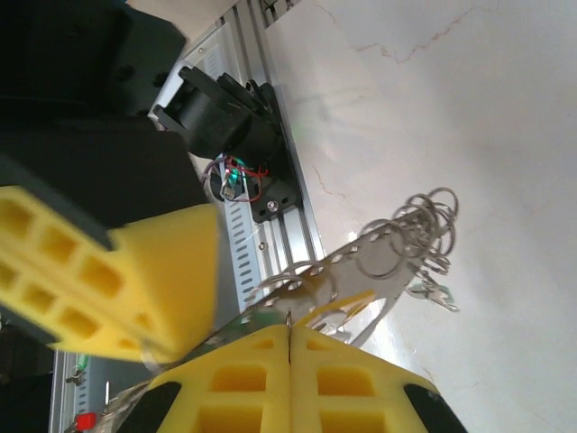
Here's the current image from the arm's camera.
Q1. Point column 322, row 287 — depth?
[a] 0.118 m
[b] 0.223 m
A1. [a]

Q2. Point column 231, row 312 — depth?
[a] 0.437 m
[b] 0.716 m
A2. [a]

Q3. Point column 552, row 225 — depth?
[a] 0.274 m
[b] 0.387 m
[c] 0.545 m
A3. [a]

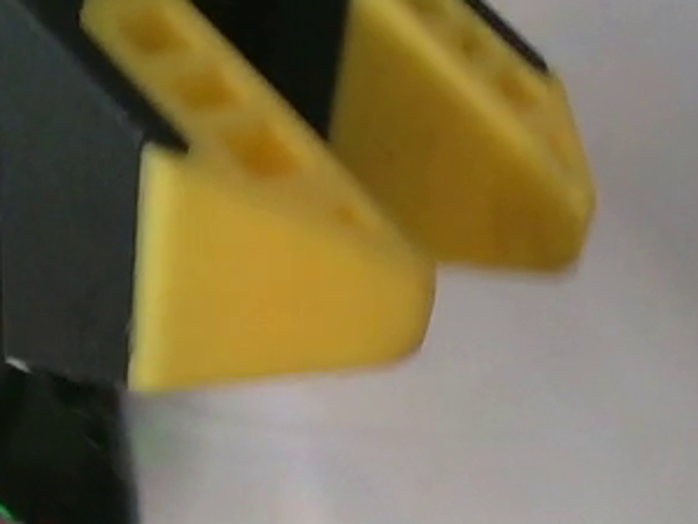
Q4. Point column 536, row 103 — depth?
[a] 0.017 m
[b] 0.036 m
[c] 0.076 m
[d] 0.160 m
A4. [d]

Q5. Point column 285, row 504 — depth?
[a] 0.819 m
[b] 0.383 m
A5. [b]

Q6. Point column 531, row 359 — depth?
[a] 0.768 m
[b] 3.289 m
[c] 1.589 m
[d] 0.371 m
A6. [d]

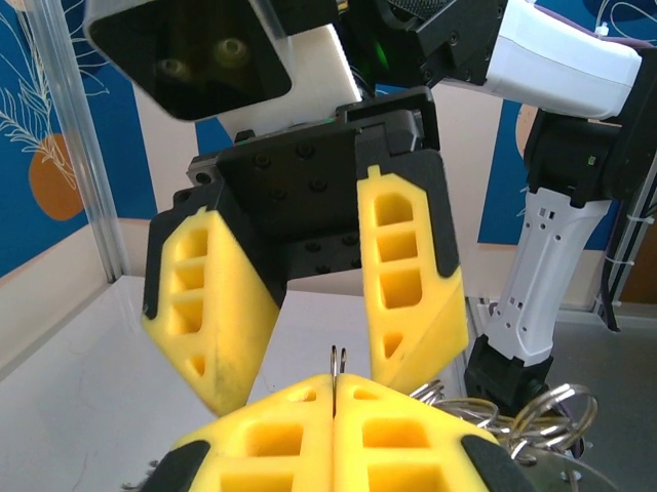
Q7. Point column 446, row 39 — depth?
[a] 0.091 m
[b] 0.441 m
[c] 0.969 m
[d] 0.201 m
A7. [d]

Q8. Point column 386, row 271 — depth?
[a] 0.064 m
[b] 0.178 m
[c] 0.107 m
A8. [c]

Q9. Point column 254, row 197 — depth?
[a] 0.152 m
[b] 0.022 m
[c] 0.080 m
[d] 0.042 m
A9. [a]

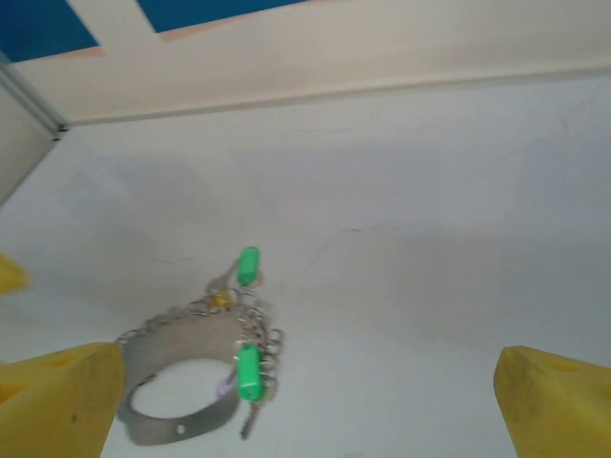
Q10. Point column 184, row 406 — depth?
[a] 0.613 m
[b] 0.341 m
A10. [b]

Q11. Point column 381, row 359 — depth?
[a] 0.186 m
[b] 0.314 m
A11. [b]

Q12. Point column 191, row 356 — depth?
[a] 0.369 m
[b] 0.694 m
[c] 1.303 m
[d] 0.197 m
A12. [a]

